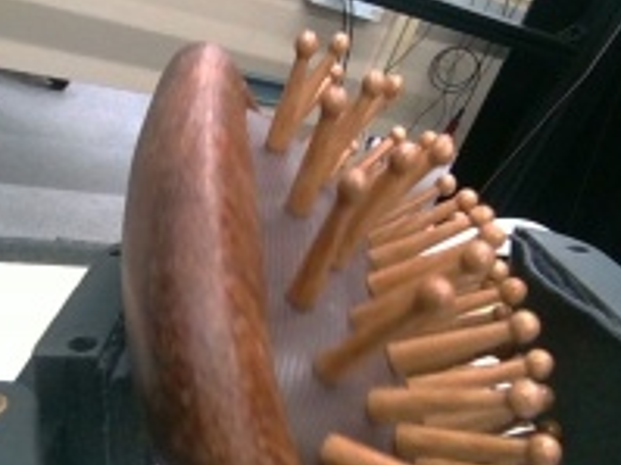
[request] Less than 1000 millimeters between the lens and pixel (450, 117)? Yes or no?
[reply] no
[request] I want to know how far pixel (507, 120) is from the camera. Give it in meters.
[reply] 1.42 meters
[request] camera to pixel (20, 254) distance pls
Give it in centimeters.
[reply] 131 centimeters
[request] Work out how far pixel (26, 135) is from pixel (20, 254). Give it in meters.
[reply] 0.50 meters
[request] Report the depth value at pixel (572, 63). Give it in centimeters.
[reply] 132 centimeters
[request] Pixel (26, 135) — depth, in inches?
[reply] 67 inches
